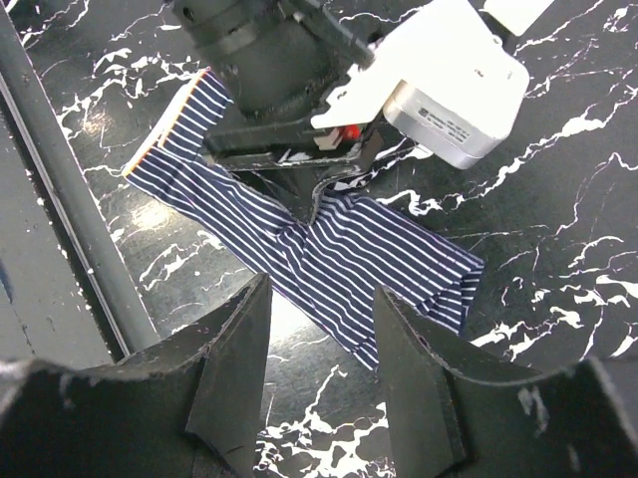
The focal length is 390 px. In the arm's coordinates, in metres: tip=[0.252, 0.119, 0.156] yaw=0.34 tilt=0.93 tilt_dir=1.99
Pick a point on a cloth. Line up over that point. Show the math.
Cloth: pixel (326, 266)
Where the gripper would land: (341, 280)
Gap right in the image ~ -0.011 m
Gap up in the image ~ 0.010 m
Image right, in the arm's axes = (cos(yaw), sin(yaw)) = (cos(0.34), sin(0.34)) = (0.943, 0.333)
Image up, in the arm's axes = (-sin(yaw), cos(yaw)) = (-0.333, 0.943)
Move = gap right * image right + gap up * image up = -0.011 * (0.943, 0.333) + 0.010 * (-0.333, 0.943) = (-0.014, 0.006) m
Target = tip + move = (0.252, 0.119) + (-0.014, 0.006) = (0.238, 0.125) m
Length of the move = sqrt((-0.014)**2 + 0.006**2) = 0.015 m
Lined up before the move (within 0.02 m)? 0.015 < 0.02, so yes
